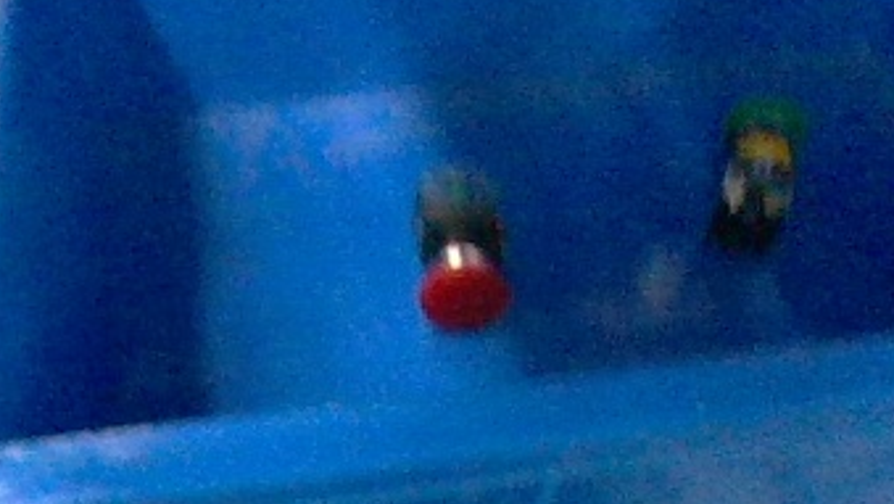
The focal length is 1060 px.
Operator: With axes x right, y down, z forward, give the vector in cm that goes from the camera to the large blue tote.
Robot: (-1.6, 3.0, 22.8)
